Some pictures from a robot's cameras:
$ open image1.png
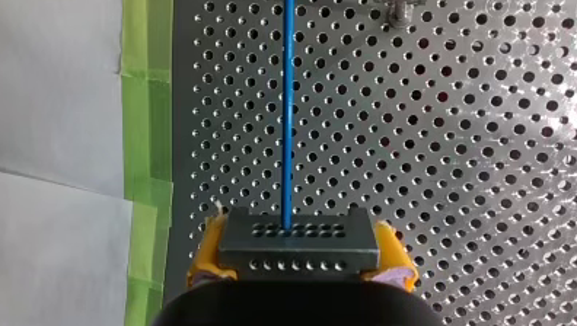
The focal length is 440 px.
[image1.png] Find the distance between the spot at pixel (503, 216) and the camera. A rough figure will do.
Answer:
36 centimetres.
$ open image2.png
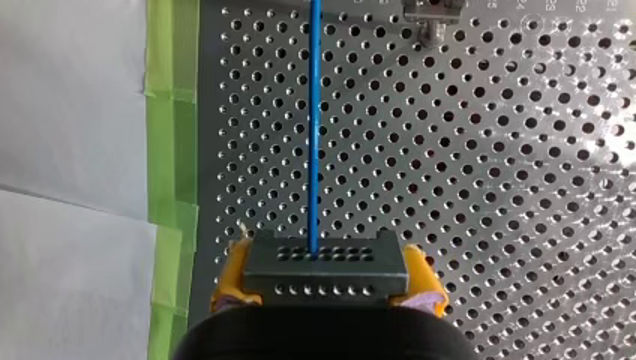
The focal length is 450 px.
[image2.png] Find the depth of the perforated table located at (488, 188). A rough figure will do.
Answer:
36 centimetres.
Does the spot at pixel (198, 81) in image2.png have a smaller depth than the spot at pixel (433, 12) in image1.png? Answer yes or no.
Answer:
No.
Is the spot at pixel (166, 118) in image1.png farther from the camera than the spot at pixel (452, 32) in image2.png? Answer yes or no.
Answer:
Yes.
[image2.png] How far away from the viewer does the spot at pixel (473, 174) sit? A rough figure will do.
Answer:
36 centimetres.
